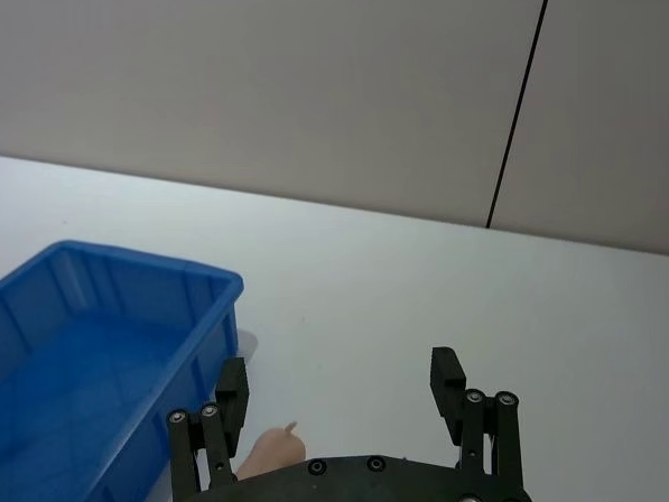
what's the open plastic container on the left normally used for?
storing or carrying things
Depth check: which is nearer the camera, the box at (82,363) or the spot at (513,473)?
The closer one is the spot at (513,473).
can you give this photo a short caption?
robot gripper over a white table beside a blue bin
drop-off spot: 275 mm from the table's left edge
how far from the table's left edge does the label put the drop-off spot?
275 mm
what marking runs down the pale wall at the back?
a thin black line
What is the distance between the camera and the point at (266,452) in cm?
Around 24.8 cm.
